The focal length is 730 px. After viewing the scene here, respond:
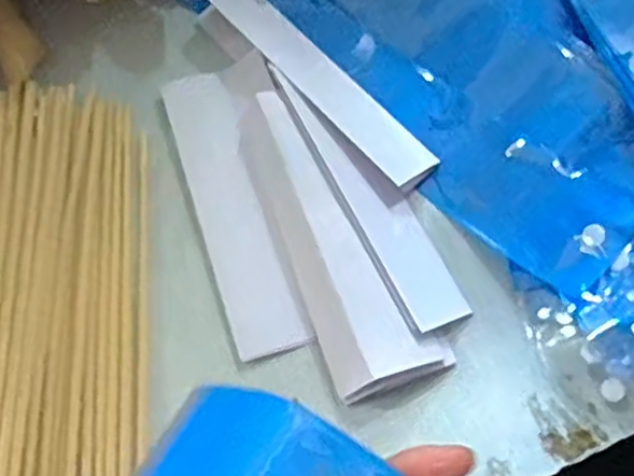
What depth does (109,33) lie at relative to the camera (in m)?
0.493

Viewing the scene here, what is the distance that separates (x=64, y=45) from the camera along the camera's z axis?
484 millimetres

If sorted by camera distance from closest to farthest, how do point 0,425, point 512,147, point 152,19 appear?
point 0,425 → point 512,147 → point 152,19

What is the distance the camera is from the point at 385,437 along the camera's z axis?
1.301 feet

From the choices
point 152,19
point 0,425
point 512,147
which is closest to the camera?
point 0,425

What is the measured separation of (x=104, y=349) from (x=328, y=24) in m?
0.255

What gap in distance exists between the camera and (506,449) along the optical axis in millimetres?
389

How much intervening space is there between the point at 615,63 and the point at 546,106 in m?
0.044

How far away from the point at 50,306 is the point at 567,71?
0.331 meters

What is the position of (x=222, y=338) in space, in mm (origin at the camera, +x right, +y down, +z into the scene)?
(-54, 57, 418)

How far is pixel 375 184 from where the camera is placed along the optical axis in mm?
434

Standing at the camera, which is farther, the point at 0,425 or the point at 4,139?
the point at 4,139

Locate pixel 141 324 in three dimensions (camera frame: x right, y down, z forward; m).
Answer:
(-0.101, 0.050, 0.424)

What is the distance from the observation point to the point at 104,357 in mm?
415

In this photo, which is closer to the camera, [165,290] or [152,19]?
[165,290]

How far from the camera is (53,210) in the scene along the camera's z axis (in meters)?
0.442

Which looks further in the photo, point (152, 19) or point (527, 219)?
point (152, 19)

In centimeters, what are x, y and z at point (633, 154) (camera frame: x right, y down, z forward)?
(17.2, -4.5, 39.4)

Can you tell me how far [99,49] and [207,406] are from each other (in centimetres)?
29.9

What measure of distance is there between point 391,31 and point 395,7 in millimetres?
17

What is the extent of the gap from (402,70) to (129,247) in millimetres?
205

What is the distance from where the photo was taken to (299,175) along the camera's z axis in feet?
1.399

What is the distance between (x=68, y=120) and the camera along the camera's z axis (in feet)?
1.517
